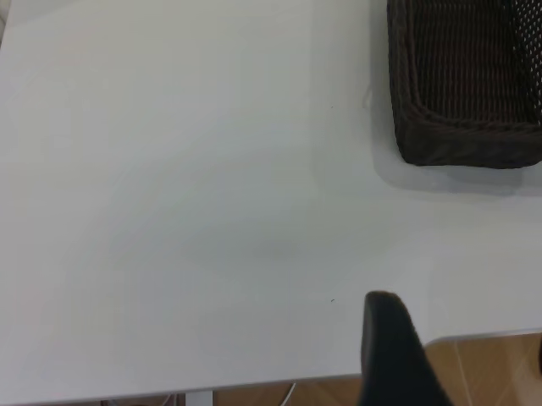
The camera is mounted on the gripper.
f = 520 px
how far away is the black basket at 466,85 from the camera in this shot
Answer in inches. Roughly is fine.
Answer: approximately 22 in
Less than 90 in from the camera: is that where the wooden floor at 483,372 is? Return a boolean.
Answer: true
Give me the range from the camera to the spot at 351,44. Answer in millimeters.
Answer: approximately 616 mm
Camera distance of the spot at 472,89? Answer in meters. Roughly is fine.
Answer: approximately 0.56 m
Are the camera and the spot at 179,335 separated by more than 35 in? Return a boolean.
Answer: false
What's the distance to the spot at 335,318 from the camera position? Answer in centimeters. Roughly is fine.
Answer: approximately 47 cm
